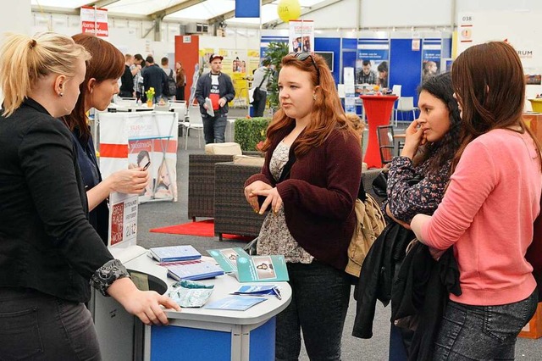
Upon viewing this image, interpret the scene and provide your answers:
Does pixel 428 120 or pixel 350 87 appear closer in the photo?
pixel 428 120

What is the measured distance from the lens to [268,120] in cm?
990

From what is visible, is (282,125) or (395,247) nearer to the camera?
(395,247)

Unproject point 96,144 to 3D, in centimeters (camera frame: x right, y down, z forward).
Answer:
(-246, -51, 1145)

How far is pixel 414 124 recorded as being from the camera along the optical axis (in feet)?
7.79

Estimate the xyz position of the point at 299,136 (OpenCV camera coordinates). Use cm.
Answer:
(10, -15, 275)

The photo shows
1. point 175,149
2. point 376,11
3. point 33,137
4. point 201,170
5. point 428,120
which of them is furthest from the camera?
point 376,11

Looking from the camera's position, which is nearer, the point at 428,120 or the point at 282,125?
the point at 428,120

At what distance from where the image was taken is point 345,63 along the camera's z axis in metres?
22.7

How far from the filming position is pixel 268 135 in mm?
2936

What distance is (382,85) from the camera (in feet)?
74.7

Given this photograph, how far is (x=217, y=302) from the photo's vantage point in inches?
85.8

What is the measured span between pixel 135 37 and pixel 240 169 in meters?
19.6

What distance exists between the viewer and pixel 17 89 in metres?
1.80

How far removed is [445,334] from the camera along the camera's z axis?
6.97 ft

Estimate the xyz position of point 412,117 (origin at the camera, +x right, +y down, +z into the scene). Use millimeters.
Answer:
(3993, -1776, 22750)

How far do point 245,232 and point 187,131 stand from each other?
9.42m

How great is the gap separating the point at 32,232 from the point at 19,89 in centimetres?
32

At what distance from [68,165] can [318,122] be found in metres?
1.15

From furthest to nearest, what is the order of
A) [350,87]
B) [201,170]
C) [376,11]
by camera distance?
[376,11] > [350,87] > [201,170]

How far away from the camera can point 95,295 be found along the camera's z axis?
2.41 meters

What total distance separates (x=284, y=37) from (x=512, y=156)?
64.7ft

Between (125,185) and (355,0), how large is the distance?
26.6 m
